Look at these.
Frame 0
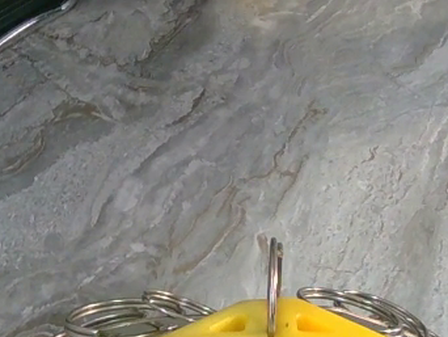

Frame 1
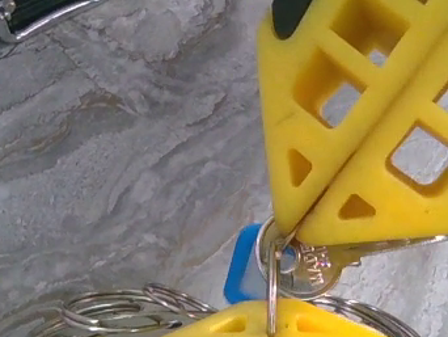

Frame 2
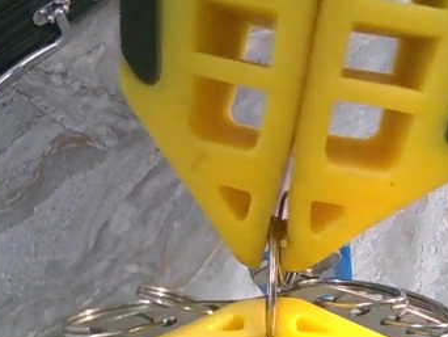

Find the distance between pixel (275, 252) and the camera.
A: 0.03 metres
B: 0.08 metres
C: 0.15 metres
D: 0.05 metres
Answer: B: 0.08 metres
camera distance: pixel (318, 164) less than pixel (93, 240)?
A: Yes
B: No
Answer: A: Yes
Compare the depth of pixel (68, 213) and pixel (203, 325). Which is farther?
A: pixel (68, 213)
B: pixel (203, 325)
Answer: A: pixel (68, 213)
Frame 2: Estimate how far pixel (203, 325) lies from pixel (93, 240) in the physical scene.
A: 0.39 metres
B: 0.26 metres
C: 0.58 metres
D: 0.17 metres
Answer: B: 0.26 metres
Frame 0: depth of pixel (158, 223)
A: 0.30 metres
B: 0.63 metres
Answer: A: 0.30 metres
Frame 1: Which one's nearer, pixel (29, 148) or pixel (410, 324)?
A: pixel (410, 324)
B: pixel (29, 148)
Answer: A: pixel (410, 324)
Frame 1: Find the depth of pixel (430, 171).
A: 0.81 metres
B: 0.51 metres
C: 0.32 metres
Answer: C: 0.32 metres
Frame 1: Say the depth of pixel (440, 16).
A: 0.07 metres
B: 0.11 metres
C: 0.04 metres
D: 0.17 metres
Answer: A: 0.07 metres
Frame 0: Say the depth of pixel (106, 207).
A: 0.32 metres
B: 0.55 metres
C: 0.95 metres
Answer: A: 0.32 metres
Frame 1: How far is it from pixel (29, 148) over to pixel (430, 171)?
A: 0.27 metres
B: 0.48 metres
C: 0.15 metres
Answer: A: 0.27 metres
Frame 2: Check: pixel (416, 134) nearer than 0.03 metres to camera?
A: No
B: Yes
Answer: A: No
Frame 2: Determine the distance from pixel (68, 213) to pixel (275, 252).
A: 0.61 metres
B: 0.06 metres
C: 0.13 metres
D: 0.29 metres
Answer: D: 0.29 metres
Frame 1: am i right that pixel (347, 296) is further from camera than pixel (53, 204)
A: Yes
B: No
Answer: B: No
